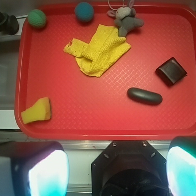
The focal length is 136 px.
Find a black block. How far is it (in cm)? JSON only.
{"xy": [171, 71], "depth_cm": 27.8}
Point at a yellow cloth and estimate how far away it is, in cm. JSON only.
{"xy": [98, 52], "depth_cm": 28.6}
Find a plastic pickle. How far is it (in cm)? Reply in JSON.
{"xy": [144, 96], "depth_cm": 28.2}
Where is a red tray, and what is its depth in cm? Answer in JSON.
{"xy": [111, 126], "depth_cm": 29.5}
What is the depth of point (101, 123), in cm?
29.6
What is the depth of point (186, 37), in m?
0.306
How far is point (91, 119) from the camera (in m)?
0.297
